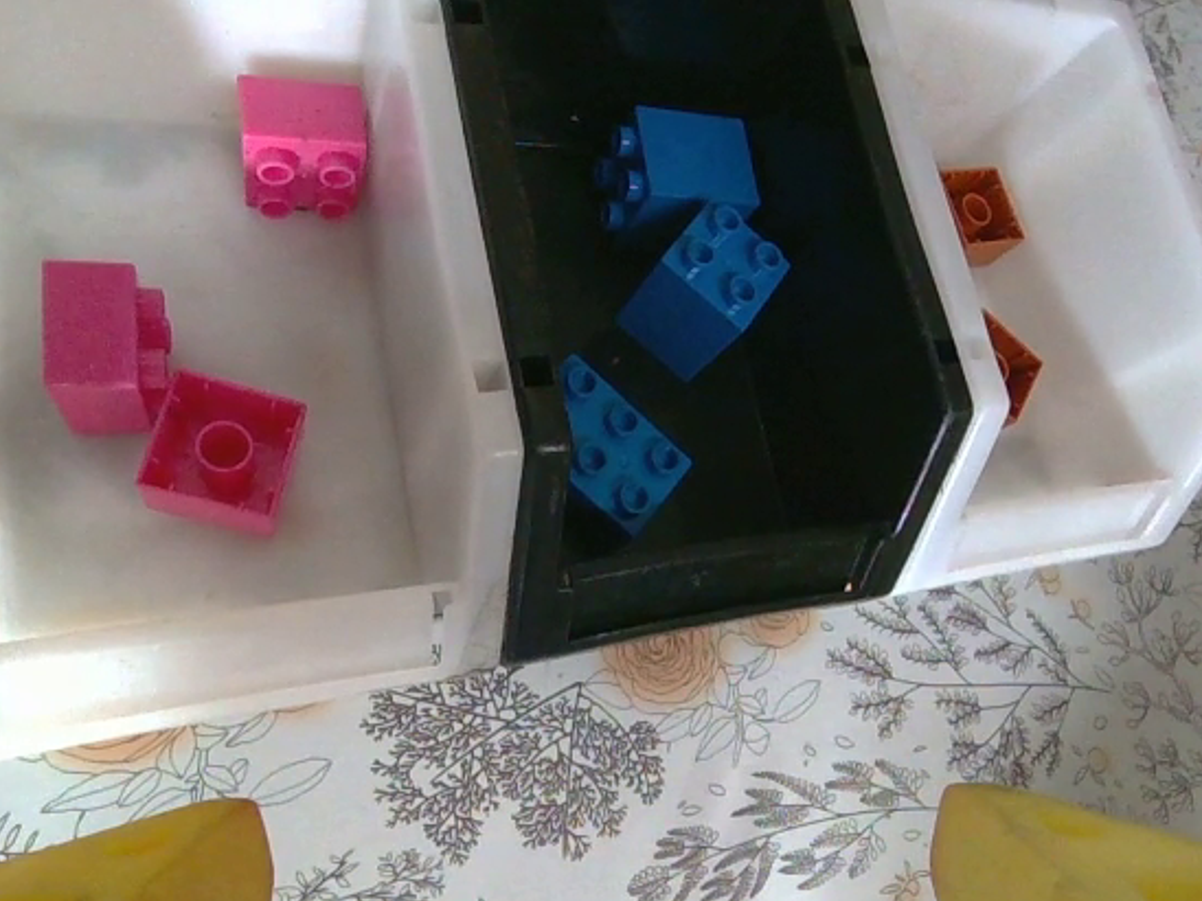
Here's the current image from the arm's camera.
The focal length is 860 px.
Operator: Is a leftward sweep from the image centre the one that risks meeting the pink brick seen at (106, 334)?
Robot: Yes
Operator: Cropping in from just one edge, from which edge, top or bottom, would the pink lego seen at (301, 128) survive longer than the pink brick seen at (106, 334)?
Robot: Bottom
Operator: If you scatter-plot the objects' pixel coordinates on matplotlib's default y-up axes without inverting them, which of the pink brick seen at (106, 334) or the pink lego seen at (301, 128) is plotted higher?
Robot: The pink brick
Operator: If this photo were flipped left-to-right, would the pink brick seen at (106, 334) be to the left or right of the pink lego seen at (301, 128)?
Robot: Right
